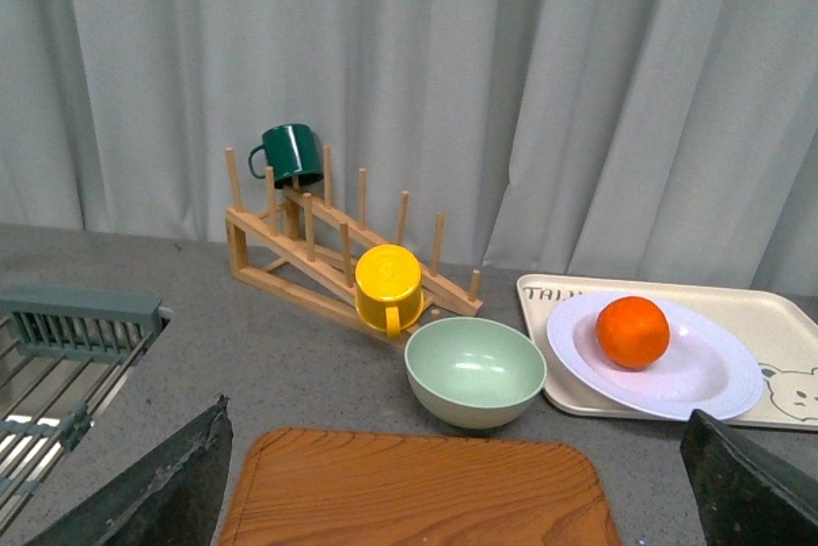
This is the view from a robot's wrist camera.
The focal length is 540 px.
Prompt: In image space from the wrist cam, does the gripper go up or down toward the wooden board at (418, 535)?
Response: down

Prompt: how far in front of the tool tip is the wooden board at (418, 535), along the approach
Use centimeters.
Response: 19.4 cm

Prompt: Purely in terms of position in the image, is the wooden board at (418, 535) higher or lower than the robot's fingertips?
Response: lower

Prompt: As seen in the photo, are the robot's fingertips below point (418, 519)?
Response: no

